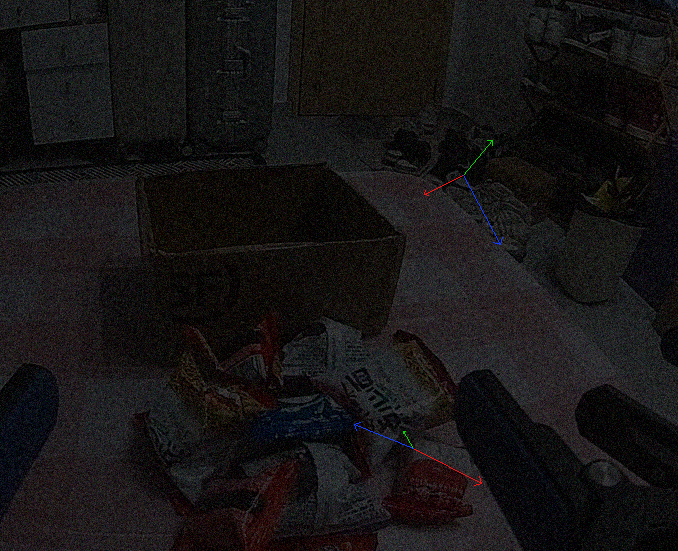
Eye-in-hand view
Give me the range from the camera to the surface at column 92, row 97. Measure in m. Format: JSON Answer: {"estimate_m": 2.13}
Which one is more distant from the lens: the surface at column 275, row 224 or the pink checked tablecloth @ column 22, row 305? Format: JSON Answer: {"estimate": "surface at column 275, row 224"}
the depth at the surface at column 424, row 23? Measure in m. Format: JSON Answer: {"estimate_m": 3.18}
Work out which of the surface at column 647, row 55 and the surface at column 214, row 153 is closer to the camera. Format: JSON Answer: {"estimate": "surface at column 647, row 55"}
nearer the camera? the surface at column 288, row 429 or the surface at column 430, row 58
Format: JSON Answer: {"estimate": "surface at column 288, row 429"}
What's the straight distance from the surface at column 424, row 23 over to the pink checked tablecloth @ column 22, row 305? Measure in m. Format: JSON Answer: {"estimate_m": 3.45}
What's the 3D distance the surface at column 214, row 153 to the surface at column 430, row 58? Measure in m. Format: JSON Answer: {"estimate_m": 1.92}
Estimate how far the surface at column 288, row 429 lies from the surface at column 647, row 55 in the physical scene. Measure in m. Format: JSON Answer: {"estimate_m": 2.21}
